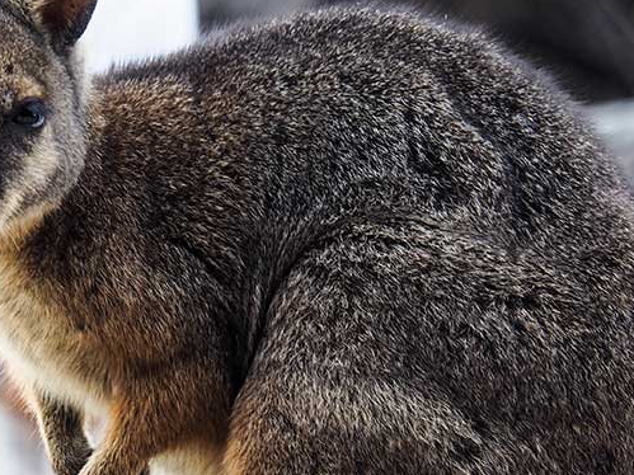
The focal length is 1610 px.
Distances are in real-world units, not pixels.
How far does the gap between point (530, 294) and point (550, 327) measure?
0.07m

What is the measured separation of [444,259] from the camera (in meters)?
2.96

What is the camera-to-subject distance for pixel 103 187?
125 inches

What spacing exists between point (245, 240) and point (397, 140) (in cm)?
35

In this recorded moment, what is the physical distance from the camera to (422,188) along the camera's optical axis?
3.08 meters

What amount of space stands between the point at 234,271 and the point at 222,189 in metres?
0.17

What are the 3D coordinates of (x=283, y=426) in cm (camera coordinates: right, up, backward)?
(-6, -33, -285)

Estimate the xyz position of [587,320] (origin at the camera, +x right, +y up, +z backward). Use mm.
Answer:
(488, -151, -2958)

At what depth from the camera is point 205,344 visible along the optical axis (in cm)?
308

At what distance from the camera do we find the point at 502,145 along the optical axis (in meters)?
3.13

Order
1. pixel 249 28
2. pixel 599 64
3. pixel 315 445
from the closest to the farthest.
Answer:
pixel 315 445 < pixel 249 28 < pixel 599 64

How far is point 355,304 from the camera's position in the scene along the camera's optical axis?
115 inches

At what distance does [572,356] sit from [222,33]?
43.8 inches

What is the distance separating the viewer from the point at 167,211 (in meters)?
3.16

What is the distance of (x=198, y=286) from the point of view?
10.2 feet

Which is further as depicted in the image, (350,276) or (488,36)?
(488,36)

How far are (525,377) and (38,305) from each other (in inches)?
37.2

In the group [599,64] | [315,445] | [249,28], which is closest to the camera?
[315,445]

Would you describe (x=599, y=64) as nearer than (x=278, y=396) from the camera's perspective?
No

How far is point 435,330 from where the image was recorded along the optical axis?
2.91 metres

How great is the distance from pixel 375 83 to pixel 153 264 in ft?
1.89

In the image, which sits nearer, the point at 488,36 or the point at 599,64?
the point at 488,36

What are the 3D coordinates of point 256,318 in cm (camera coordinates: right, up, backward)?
(-12, -16, -309)
